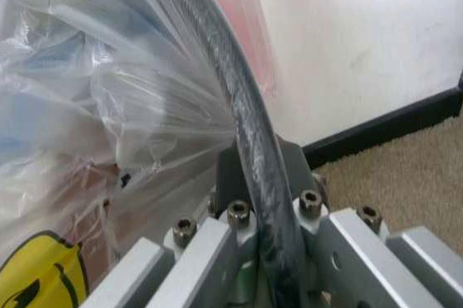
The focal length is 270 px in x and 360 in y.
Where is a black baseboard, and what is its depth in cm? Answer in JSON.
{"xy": [425, 114], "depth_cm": 46.8}
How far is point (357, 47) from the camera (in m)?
0.387
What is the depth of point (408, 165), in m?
0.460
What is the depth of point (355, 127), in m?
0.470
